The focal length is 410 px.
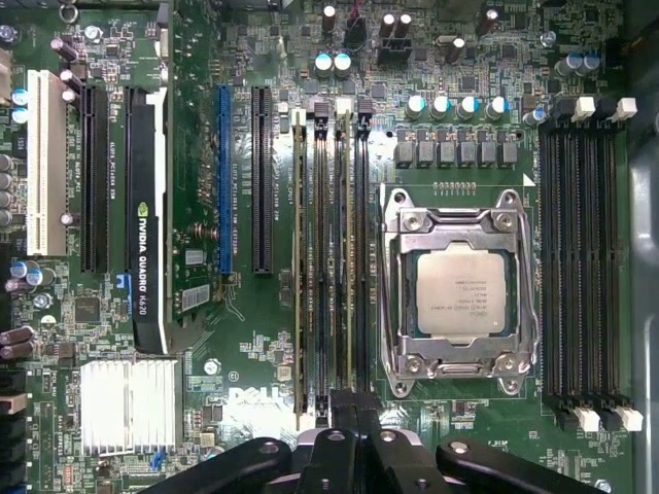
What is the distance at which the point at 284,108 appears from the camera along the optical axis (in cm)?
20.3

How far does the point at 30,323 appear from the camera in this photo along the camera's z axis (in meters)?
0.198

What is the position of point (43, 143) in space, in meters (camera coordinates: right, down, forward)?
(-0.131, -0.051, 0.186)

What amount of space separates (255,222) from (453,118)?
11.2cm

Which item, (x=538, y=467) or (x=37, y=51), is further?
(x=37, y=51)

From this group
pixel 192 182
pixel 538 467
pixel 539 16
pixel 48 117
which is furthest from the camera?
pixel 539 16

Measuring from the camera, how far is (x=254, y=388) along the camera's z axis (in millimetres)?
201

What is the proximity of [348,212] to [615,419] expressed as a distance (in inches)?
6.19

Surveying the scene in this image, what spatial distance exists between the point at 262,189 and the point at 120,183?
7.0cm

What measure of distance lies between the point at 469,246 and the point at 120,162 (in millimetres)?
176

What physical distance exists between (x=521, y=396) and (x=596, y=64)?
0.557 ft

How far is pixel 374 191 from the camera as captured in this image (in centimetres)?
20.4

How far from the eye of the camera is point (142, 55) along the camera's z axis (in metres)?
0.202

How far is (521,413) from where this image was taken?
20.4cm

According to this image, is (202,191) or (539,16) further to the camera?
(539,16)

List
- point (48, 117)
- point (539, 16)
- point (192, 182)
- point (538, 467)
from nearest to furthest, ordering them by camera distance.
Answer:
point (538, 467) → point (192, 182) → point (48, 117) → point (539, 16)

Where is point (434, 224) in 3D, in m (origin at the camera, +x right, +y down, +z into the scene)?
(0.052, -0.014, 0.200)

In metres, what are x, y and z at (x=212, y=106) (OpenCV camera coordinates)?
(-0.051, -0.065, 0.179)

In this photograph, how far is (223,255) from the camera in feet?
0.630

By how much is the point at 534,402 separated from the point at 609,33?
0.194 m

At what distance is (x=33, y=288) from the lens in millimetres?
197

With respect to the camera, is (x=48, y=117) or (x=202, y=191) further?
(x=48, y=117)

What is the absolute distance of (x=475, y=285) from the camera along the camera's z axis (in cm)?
19.7
